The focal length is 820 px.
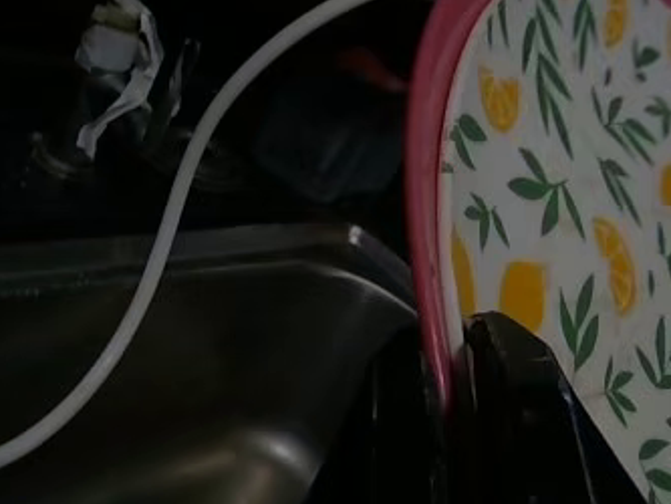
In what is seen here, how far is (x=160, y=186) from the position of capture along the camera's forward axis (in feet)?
1.76

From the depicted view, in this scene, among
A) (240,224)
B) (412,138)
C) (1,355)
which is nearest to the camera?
(412,138)

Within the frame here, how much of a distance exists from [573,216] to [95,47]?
364 mm

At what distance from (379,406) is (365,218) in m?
0.61

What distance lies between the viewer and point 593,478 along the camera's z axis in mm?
74

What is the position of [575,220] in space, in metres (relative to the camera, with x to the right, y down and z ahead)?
(0.044, -0.006, 0.148)

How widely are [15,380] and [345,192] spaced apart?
31.6 cm

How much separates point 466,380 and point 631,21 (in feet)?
0.39

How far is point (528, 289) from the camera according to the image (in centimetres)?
13.2

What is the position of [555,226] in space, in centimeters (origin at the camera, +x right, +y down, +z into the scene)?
(3.9, -0.5, 14.3)

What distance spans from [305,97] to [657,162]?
1.547 feet

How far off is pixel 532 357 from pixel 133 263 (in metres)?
0.44

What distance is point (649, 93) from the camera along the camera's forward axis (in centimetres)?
18.1

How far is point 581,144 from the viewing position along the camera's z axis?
157 millimetres

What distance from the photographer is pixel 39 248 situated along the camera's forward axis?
1.497 ft

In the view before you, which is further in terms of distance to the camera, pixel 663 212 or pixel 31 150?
pixel 31 150

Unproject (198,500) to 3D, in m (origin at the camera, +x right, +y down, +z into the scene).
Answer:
(-0.102, 0.186, 0.617)

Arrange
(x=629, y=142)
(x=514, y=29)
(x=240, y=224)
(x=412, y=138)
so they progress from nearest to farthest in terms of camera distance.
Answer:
(x=412, y=138)
(x=514, y=29)
(x=629, y=142)
(x=240, y=224)

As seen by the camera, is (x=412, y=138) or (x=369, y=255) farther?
(x=369, y=255)

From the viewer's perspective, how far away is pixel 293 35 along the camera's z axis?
1.464ft

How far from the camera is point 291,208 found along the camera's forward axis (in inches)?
24.97

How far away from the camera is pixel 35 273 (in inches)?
17.84

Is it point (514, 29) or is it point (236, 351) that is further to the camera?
point (236, 351)
